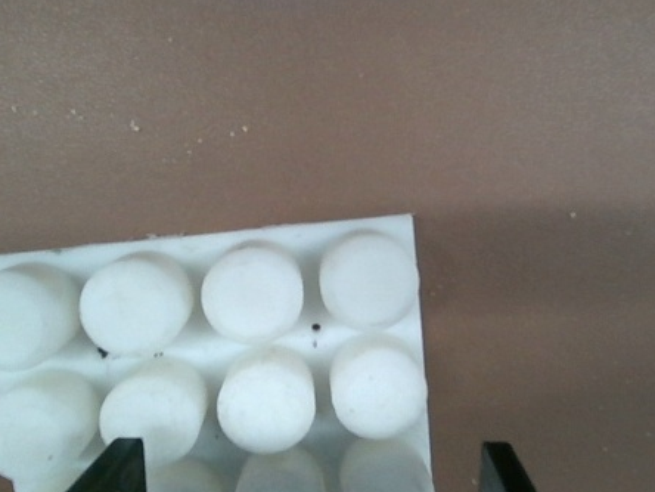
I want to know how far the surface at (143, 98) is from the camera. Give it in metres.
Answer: 0.165 metres
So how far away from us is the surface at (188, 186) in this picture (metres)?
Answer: 0.169 metres
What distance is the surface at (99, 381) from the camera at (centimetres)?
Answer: 17.4 centimetres
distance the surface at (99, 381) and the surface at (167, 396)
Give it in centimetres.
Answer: 2.9 centimetres
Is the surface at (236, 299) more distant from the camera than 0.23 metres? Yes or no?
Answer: no
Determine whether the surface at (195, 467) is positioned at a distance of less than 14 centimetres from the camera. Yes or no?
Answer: no
